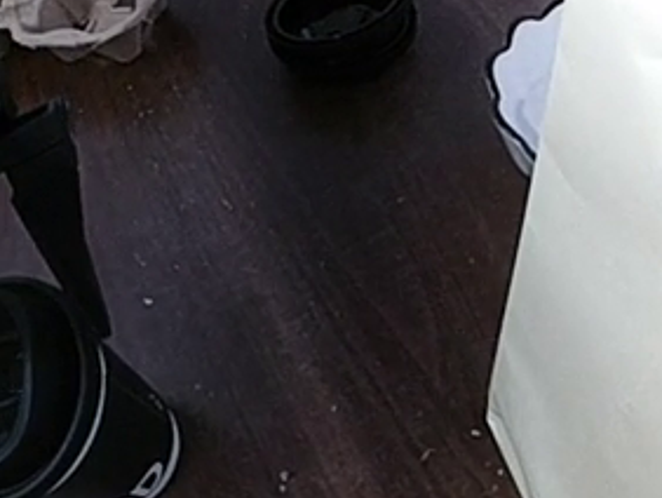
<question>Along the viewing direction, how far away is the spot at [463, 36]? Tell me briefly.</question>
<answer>The spot at [463, 36] sits about 48.1 cm away.</answer>
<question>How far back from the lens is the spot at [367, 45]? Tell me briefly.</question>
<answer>Looks like 44.4 cm.</answer>
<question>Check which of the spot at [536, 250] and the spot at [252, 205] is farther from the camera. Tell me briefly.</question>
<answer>The spot at [252, 205] is more distant.</answer>
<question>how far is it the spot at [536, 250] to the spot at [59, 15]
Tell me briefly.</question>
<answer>It's about 41.6 cm.</answer>
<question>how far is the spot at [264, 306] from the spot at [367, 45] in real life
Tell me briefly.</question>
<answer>Approximately 16.0 cm.</answer>
